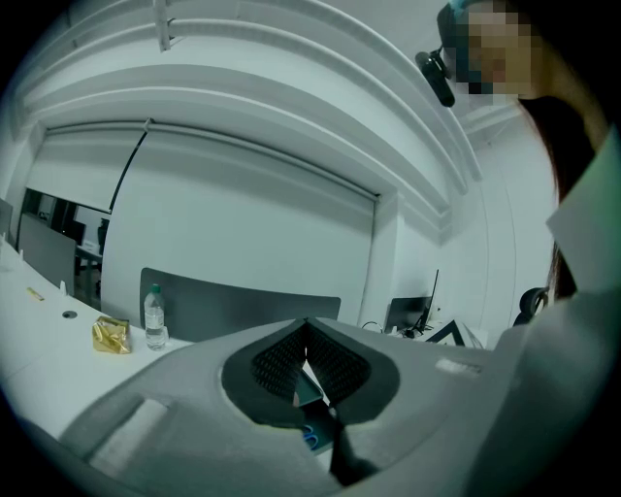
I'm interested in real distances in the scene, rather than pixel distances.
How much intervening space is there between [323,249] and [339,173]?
56.7 centimetres

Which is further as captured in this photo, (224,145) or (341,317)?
(341,317)

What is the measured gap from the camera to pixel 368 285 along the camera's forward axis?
1.057 m

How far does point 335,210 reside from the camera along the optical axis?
0.993 m

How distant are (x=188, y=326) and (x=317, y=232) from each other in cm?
81.7

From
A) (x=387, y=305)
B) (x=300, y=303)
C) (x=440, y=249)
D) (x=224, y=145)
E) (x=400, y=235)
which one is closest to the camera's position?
(x=300, y=303)

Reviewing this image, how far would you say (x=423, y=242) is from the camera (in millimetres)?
1210

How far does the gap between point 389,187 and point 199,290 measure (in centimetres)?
131.8

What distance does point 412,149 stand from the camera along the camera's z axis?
1.002 meters

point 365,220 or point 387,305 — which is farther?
point 365,220

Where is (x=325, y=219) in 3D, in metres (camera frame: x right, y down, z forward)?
(0.112, -0.181, 0.958)

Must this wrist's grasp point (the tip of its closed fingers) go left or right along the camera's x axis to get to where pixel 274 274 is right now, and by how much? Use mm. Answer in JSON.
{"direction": "left", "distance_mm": 205}

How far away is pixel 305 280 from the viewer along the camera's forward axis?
885 mm

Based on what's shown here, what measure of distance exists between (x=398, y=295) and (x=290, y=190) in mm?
1118

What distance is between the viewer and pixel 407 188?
105.9cm

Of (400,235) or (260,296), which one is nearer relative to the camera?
(260,296)

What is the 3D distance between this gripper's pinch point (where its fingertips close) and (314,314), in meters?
0.551

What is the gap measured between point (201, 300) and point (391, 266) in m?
1.081

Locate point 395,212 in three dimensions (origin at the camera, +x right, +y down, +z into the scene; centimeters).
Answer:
(65.2, -26.3, 99.4)

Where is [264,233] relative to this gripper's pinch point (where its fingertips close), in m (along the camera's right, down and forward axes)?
(-0.256, -0.130, 0.688)

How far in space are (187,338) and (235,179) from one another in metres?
0.803

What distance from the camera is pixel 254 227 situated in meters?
0.776

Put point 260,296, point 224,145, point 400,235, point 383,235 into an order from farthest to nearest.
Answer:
point 383,235 > point 400,235 > point 224,145 > point 260,296

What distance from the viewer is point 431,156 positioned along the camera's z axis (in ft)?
3.937

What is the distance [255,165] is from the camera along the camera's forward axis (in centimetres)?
78.5

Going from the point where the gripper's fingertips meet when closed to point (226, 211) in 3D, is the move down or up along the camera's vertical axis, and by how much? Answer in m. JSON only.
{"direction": "up", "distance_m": 0.247}

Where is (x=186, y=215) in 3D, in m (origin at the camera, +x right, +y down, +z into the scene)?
(-0.639, -0.168, 0.630)
